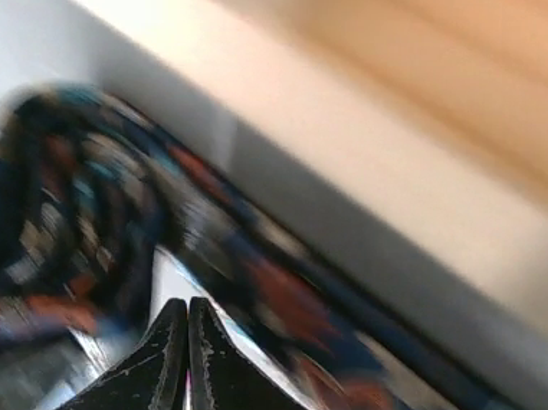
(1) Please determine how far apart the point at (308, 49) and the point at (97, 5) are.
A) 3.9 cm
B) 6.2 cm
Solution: B)
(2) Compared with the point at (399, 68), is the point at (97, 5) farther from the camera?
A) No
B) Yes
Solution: B)
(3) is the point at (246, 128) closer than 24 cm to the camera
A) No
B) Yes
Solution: B)
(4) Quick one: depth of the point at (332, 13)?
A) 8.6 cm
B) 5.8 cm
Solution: A)
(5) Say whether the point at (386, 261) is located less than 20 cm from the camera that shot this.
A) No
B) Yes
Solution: B)
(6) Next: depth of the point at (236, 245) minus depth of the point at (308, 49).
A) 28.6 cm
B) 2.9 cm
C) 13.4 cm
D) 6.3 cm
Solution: B)
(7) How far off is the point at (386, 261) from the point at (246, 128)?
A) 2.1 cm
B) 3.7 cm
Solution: B)
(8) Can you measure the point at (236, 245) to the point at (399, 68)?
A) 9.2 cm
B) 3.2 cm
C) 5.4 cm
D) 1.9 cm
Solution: C)
